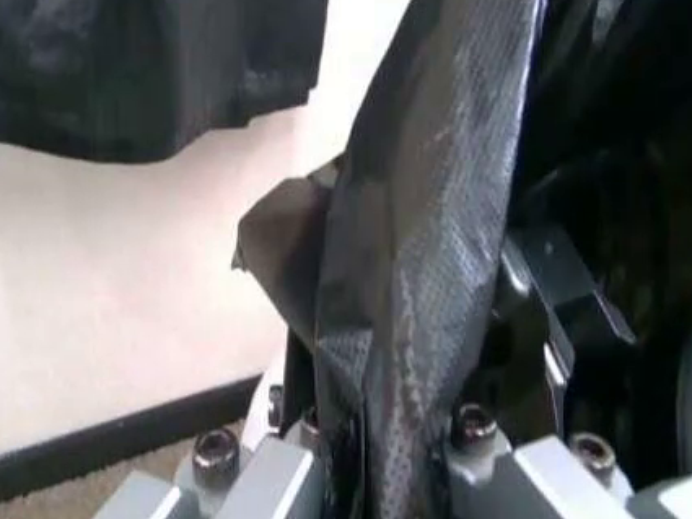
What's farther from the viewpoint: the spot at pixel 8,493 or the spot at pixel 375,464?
the spot at pixel 8,493
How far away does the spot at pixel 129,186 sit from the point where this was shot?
45.1 centimetres
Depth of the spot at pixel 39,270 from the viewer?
44.0 centimetres
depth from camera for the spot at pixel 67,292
46.5 centimetres
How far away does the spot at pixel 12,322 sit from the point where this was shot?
44.8 centimetres
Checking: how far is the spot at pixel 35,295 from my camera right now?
44.8 centimetres
